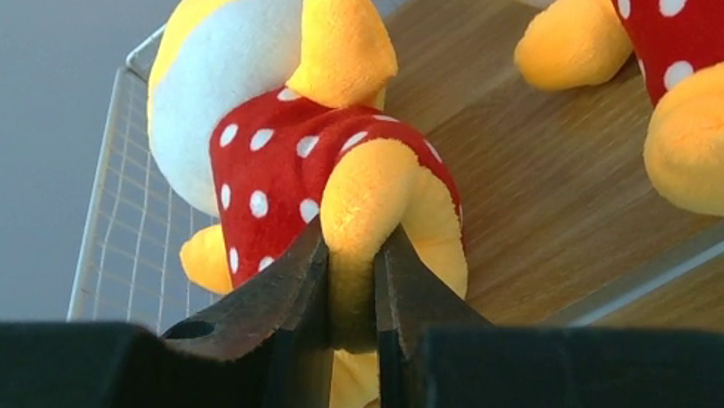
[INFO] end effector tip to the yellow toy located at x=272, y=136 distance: 0.04 m
